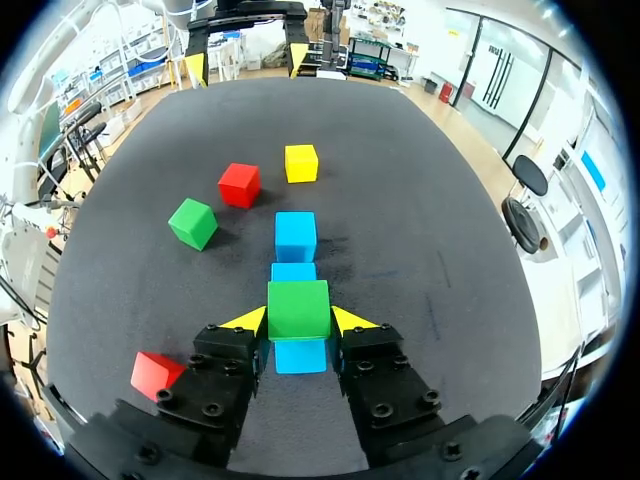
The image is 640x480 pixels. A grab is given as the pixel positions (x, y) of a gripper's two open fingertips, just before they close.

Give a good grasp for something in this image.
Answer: [[213, 182], [274, 198]]

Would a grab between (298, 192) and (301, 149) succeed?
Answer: Yes

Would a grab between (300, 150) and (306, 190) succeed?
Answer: Yes

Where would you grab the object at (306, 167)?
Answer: [[276, 170], [323, 167]]

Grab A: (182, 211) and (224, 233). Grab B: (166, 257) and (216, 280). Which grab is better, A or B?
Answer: A

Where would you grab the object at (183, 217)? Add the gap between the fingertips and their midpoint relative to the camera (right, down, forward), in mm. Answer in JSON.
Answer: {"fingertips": [[179, 250], [215, 208]], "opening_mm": 54, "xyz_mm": [-100, -3, 176]}

